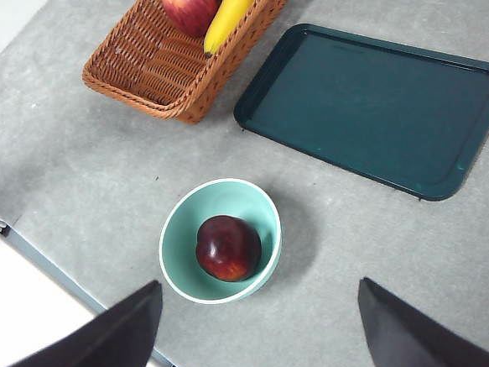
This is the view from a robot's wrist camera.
> Say how the jaws should travel, in their own frame, to arrive at the dark green tray at pixel (401,115). Answer in mm.
Estimate: 147 mm right, 11 mm up and 297 mm forward.
> In 3D, how far are the fingertips from the teal bowl at pixel (237,197)? Answer in mm.
The fingertips are 257 mm from the teal bowl at pixel (237,197).
